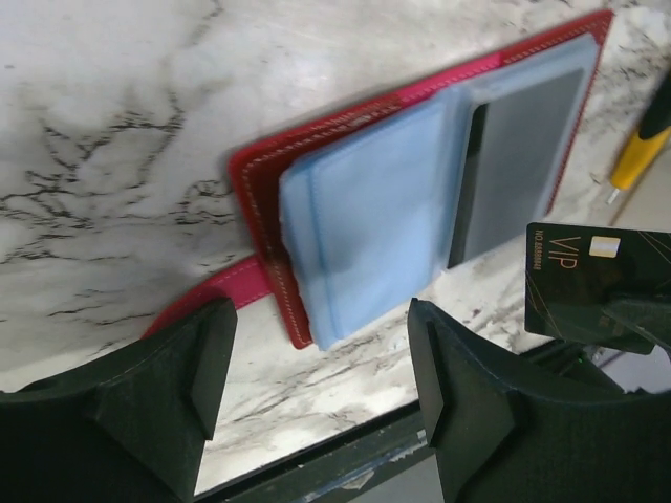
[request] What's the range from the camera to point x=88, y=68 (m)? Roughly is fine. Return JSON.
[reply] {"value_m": 0.09}
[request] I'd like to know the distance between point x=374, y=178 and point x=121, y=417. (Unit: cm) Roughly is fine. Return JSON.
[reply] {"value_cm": 10}
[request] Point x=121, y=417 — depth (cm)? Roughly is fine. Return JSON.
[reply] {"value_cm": 7}
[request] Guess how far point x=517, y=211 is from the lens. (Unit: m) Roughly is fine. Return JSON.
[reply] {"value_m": 0.20}
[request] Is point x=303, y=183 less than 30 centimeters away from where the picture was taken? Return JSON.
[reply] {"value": true}
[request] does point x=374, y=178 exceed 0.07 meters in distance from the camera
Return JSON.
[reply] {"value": true}
